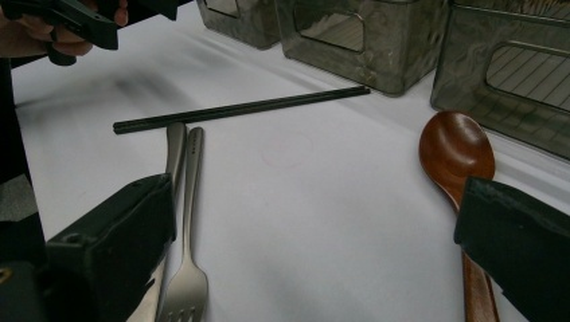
Operator: Estimate the distance between the camera and the spoon located at (457, 146). Use millimeters. A rough figure will do. Leave out the unit.
Robot: 177
Operator: Depth-wise, which is further back, the spot at (343, 24) or the spot at (554, 110)?
Robot: spot at (343, 24)
Operator: Compared with the spot at (235, 106), is the spot at (330, 126) farther from the camera? Write 1 for yes and 0 for no.
Robot: 0
Operator: Of the two, the spot at (327, 91) and the spot at (167, 82), which one is farther back?
Robot: spot at (167, 82)
Operator: depth of the spot at (217, 75)
Use millimeters. A rough figure will do. Leave out the unit.
Robot: 326
Operator: The spot at (343, 24) from the spot at (554, 110), distance? Use millimeters. A rough figure will do. Leave out the unit.
Robot: 165
